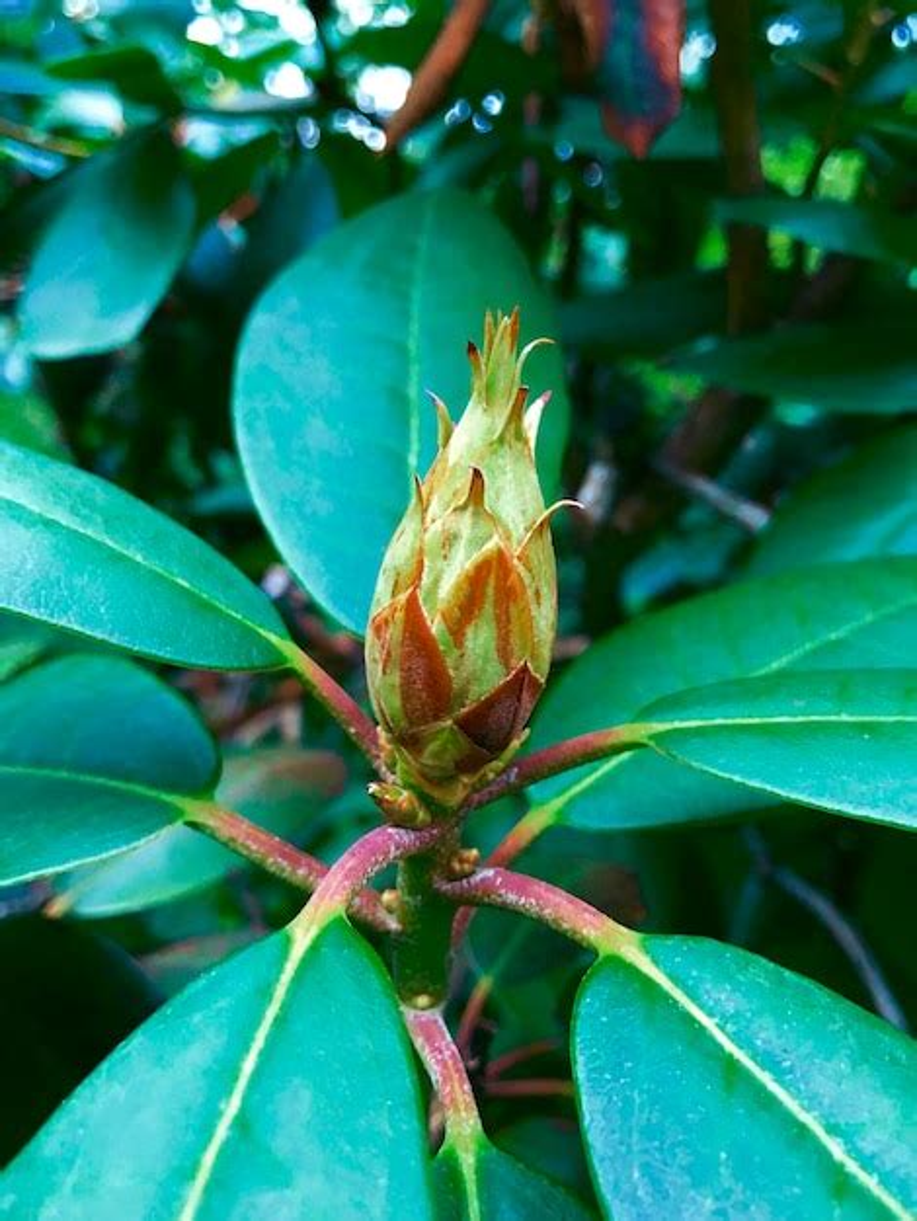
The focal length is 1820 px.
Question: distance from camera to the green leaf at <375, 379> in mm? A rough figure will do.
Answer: 208

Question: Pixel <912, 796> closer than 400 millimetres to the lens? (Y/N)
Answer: Y

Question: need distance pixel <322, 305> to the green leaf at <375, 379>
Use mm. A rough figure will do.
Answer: 11

